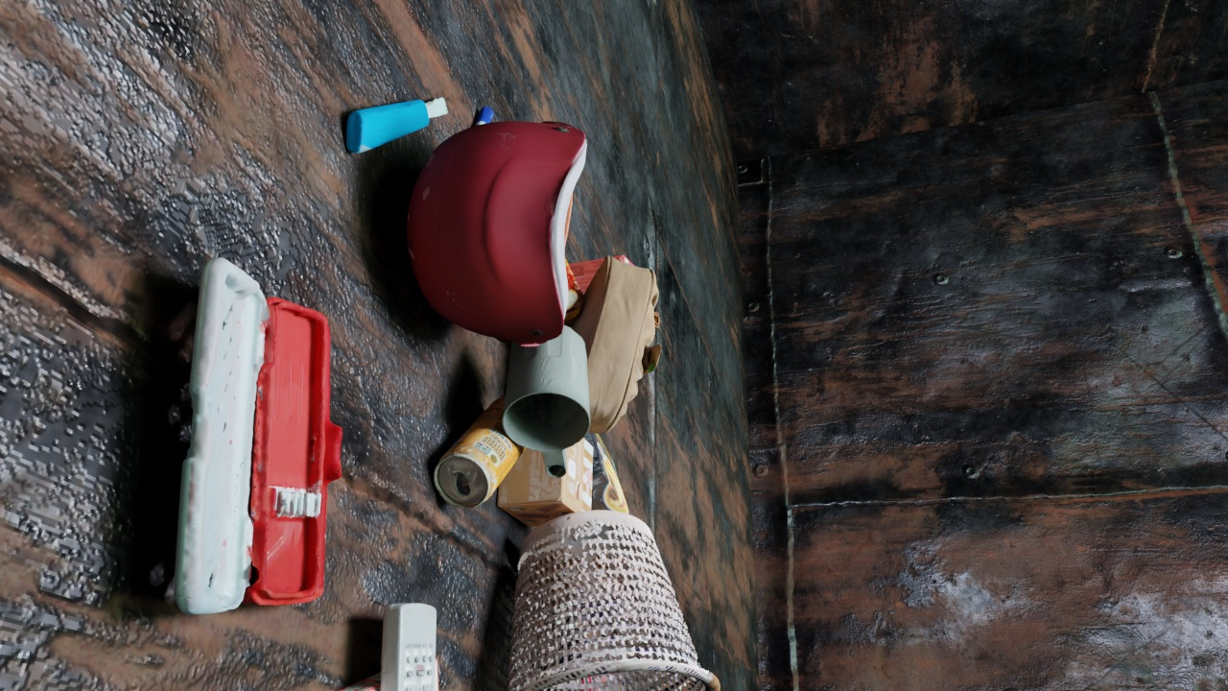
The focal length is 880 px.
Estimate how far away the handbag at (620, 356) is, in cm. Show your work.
Edges: (611, 256), (611, 430)
True size ≈ 20.4 cm
Size in pixels = 430 − 256 = 174 px
Distance = focal length × true size ÷ size in pixels = 880 × 20.4 ÷ 174 = 103.2 cm
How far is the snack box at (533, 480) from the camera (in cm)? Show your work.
Edges: (498, 488), (592, 488)
True size ≈ 10.5 cm
Size in pixels = 592 − 498 = 94 px
Distance = focal length × true size ÷ size in pixels = 880 × 10.5 ÷ 94 = 98.3 cm
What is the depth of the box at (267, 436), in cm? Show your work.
Edges: (230, 261), (203, 613)
True size ≈ 22.1 cm
Size in pixels = √((230 − 203)² + (613 − 261)²) = 353 px
Distance = focal length × true size ÷ size in pixels = 880 × 22.1 ÷ 353 = 55.1 cm
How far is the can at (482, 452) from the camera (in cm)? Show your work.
Edges: (504, 402), (433, 478)
True size ≈ 10.2 cm
Size in pixels = √((504 − 433)² + (478 − 402)²) = 104 px
Distance = focal length × true size ÷ size in pixels = 880 × 10.2 ÷ 104 = 86.3 cm
